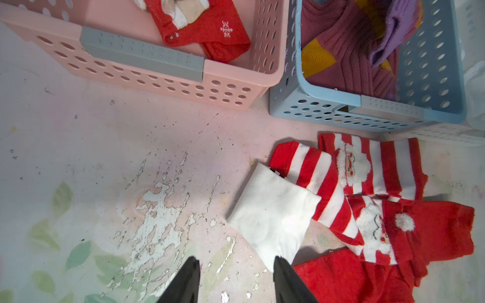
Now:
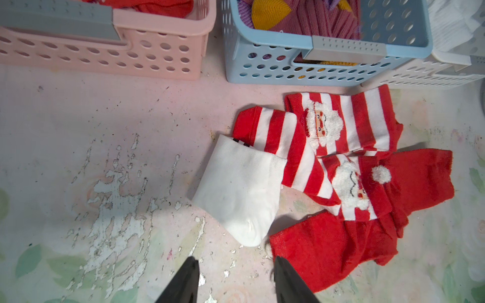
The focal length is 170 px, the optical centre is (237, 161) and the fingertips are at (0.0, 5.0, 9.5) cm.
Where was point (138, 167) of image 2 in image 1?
[183, 182]
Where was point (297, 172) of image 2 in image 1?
[325, 208]
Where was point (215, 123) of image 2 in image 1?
[255, 151]
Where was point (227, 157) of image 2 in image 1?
[265, 185]
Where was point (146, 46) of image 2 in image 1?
[215, 83]
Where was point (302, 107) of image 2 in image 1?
[335, 146]
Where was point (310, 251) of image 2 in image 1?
[330, 286]
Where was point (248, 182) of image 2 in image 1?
[282, 212]
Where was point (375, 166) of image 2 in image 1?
[399, 213]
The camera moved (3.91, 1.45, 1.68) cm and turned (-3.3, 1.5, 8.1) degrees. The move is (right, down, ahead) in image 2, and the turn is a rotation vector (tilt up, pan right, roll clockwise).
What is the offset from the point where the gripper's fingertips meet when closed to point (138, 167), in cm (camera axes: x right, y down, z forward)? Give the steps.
In image 1: (183, 182)
Lens distortion: small
With the camera's turn undone = (183, 182) rotated by (3.3, -1.5, -8.1) degrees = (181, 180)
Parallax in x = 181 - 138 = 43 px
Pixels from centre = 181 - 237 = -56 px
Depth = (focal length · move right - pixels from centre · move ahead) / parallax = (170 · 3.91 - (-56) · 1.68) / 43 = (664.7 - (-94.08)) / 43 = 758.78 / 43 = 17.6 cm
Right of the camera = (x - centre x) · depth / focal length = (138 - 237) · 17.6 / 170 = -10.2 cm
Down from the camera = (y - centre y) · depth / focal length = (167 - 161) · 17.6 / 170 = 0.6 cm
From the fingertips = (right, down, depth) - fingertips = (-10.2, 0.6, 17.6) - (0.0, 5.0, 9.5) = (-10.2, -4.4, 8.1) cm
If I closed now, would that point be between the fingertips? no
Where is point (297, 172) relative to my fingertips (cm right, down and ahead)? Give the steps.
In image 1: (325, 208)
Lens distortion: small
With the camera's turn undone = (325, 208) rotated by (3.3, -1.5, -8.1) degrees = (323, 185)
Parallax in x = 323 - 297 = 26 px
Pixels from centre = 323 - 237 = 86 px
Depth = (focal length · move right - pixels from centre · move ahead) / parallax = (170 · 3.91 - 86 · 1.68) / 26 = (664.7 - 144.48) / 26 = 520.22 / 26 = 20.0 cm
Right of the camera = (x - centre x) · depth / focal length = (297 - 237) · 20.0 / 170 = 7.1 cm
Down from the camera = (y - centre y) · depth / focal length = (172 - 161) · 20.0 / 170 = 1.3 cm
From the fingertips = (right, down, depth) - fingertips = (7.1, 1.3, 20.0) - (0.0, 5.0, 9.5) = (7.1, -3.7, 10.5) cm
If I closed now, would that point be between the fingertips? no
